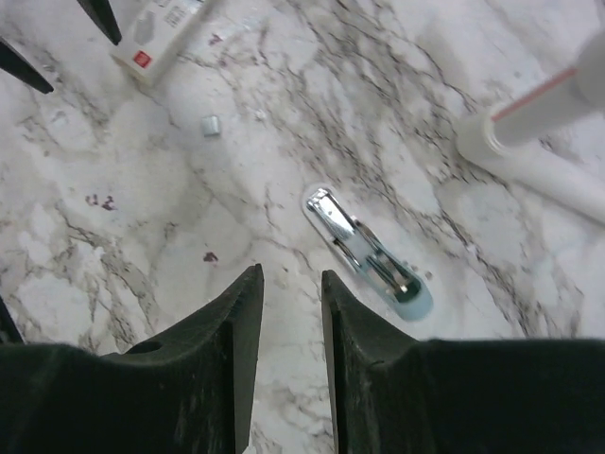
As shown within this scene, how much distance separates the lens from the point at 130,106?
25.6 cm

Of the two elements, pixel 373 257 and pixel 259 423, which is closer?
pixel 373 257

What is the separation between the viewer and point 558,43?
271 mm

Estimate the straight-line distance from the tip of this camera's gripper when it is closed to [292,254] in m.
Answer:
0.11

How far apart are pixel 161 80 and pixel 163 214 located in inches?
3.66

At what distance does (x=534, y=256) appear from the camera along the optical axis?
27.1 centimetres

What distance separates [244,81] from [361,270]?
6.04 inches

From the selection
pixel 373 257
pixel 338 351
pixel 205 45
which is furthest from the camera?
pixel 205 45

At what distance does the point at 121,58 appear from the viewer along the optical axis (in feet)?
0.76

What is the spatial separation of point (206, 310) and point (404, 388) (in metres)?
0.07

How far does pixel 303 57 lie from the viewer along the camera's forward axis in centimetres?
26.2

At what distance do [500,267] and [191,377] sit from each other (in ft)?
0.86

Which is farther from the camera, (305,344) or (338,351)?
(305,344)

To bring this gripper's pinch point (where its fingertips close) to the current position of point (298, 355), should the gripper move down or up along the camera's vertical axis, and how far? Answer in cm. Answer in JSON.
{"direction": "down", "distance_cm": 6.9}

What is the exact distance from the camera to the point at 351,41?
0.864 feet

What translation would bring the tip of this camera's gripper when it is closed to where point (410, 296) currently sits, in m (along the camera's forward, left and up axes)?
(0.048, -0.062, -0.016)

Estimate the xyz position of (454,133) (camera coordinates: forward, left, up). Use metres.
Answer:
(0.268, -0.108, 0.069)

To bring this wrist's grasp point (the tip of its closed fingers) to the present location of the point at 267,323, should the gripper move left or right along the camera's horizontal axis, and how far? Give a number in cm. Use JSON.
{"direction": "left", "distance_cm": 2.1}

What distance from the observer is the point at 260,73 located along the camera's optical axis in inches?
10.24

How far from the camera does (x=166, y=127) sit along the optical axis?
0.843ft

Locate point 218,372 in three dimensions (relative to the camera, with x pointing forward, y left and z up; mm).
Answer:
(81, 19, -31)

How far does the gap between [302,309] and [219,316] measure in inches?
6.74

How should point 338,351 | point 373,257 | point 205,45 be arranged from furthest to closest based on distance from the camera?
point 205,45 > point 373,257 > point 338,351

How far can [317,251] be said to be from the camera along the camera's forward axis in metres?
0.26

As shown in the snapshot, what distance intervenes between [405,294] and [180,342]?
0.14 meters

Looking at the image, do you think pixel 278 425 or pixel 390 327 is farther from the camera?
pixel 278 425

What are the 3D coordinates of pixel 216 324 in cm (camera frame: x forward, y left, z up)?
(8.9, 2.2, -2.3)
